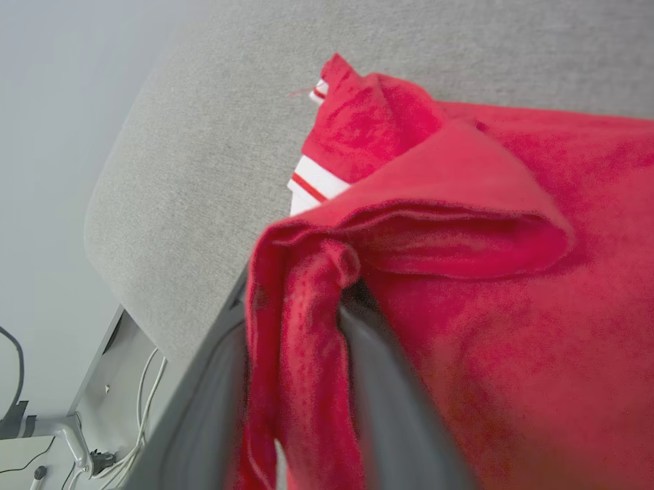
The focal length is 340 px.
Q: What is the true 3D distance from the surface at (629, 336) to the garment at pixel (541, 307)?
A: About 23 millimeters
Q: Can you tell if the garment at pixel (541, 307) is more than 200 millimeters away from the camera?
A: No
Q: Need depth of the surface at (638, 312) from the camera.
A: About 102 millimeters
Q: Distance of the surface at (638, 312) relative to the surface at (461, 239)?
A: About 54 millimeters
